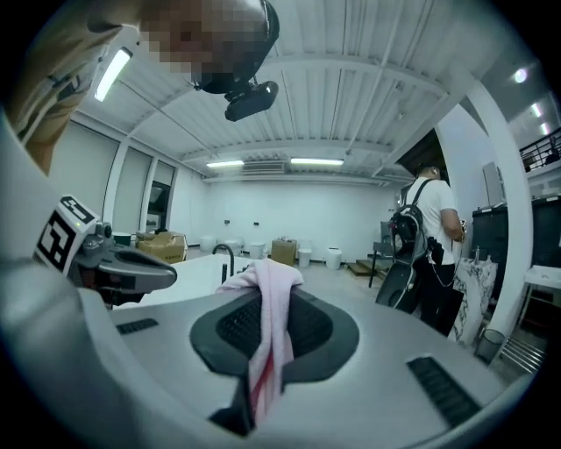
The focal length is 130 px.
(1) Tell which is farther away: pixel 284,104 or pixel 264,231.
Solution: Pixel 264,231
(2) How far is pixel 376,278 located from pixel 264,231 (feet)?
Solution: 10.8 feet
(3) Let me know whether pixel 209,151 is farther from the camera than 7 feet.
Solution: Yep
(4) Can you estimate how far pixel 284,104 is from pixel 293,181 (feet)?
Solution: 8.1 feet
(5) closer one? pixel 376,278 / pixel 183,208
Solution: Pixel 376,278
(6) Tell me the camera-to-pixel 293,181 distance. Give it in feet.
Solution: 13.3 feet
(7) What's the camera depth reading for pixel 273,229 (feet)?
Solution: 13.4 feet
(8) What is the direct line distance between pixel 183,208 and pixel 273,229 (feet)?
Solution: 9.8 feet
